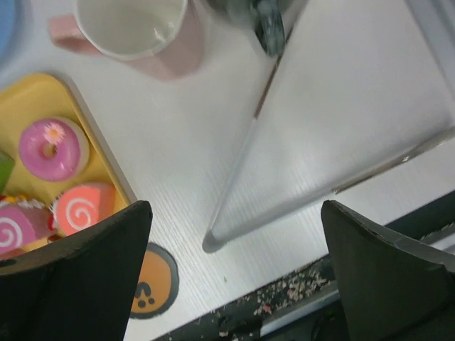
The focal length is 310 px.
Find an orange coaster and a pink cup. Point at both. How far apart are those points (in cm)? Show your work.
Orange coaster: pixel (157, 288), depth ~ 34.6 cm
Pink cup: pixel (130, 28), depth ~ 25.5 cm
Difference in the image plane ~ 25.2 cm
Depth difference = 34.6 - 25.5 = 9.1 cm
Distance = sqrt(difference in the image plane**2 + depth difference**2) = sqrt(25.2**2 + 9.1**2) = 26.8 cm
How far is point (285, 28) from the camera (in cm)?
31.8
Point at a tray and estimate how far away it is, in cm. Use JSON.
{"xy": [38, 99], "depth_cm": 33.6}
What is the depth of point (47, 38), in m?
0.334
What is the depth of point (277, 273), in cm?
33.9
